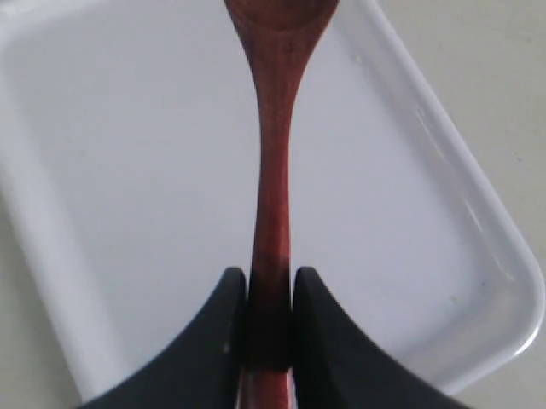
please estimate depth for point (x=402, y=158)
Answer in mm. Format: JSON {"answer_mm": 205}
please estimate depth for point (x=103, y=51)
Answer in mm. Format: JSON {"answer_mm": 210}
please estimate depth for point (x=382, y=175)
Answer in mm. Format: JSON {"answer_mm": 202}
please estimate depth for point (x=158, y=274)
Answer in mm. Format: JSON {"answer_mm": 188}
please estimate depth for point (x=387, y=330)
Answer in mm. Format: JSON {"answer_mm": 188}
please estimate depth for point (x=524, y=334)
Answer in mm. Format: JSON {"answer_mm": 185}
